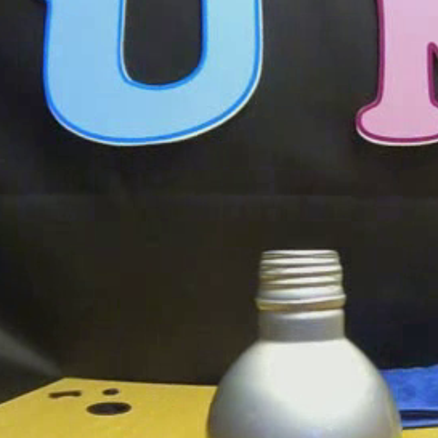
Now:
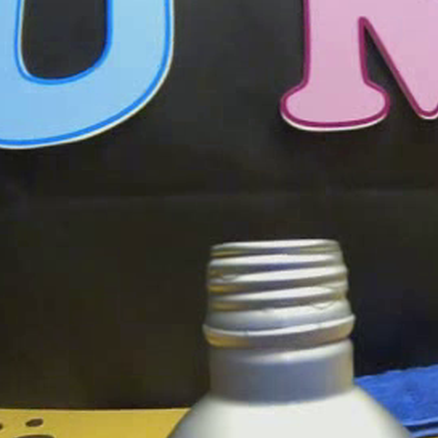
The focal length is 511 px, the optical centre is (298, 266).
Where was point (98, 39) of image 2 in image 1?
[195, 50]
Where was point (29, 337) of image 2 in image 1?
[114, 314]
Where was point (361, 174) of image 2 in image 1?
[426, 185]
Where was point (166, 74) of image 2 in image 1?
[255, 86]
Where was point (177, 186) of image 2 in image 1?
[261, 188]
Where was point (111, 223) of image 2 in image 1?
[199, 217]
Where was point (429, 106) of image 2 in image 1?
out of view
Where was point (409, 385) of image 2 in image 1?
out of view
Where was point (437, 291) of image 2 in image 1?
out of view
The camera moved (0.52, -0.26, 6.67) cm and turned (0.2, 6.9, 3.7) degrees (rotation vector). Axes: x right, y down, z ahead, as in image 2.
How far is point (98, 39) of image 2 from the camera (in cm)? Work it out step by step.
In image 1: (195, 50)
Lens distortion: too large to triangulate
Depth ≈ 46.2 cm
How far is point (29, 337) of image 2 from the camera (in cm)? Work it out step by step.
In image 1: (114, 314)
Lens distortion: too large to triangulate
Depth ≈ 54.2 cm
